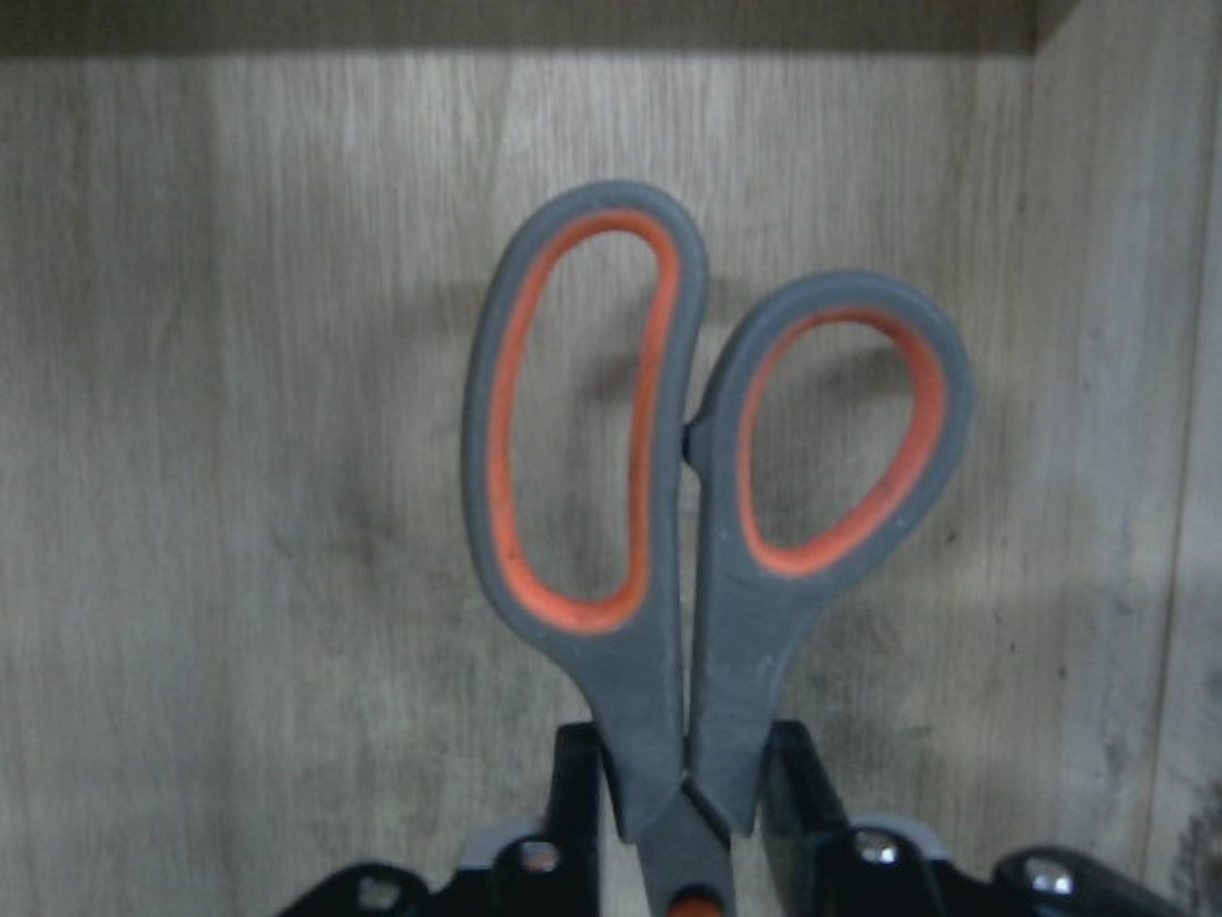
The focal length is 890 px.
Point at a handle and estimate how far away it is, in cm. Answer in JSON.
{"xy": [613, 640], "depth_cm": 13.6}
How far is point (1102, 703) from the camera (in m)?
0.152
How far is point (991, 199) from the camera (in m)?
0.169
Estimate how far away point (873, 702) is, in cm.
18.4
